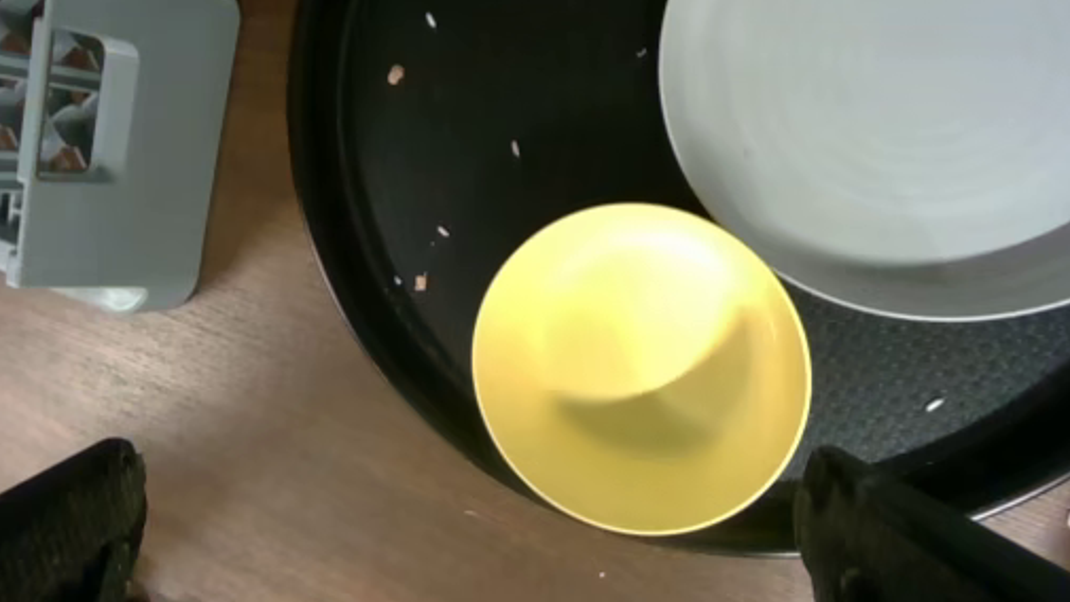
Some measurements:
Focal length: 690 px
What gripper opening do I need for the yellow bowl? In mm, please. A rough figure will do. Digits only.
119

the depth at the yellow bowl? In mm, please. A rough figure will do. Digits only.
288

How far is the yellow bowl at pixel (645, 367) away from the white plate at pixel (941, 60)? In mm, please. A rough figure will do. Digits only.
160

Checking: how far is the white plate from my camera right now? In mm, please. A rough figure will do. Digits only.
248

